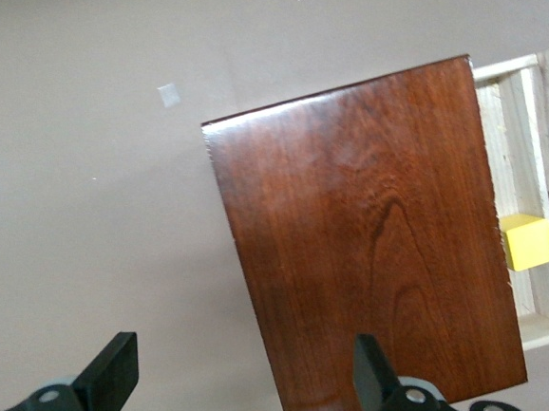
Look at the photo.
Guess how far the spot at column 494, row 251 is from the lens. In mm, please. 363 millimetres.
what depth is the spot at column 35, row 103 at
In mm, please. 522 millimetres.
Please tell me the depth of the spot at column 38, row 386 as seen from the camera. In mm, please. 578 millimetres.
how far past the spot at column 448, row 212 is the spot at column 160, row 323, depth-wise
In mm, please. 218 millimetres.
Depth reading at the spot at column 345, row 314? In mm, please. 365 millimetres.
